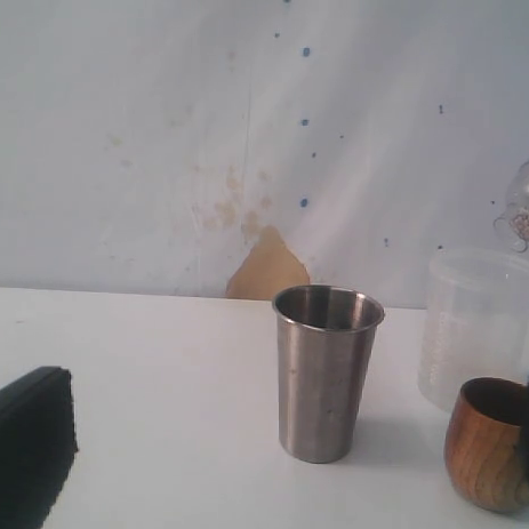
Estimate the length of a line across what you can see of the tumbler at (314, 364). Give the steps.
Real span ≈ 14.0 cm
Edges: (291, 454), (334, 287)
Span in pixels = sqrt((334 - 291)^2 + (454 - 287)^2) = 172 px
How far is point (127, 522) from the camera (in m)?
0.38
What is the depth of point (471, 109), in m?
0.69
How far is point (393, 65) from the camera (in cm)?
67.6
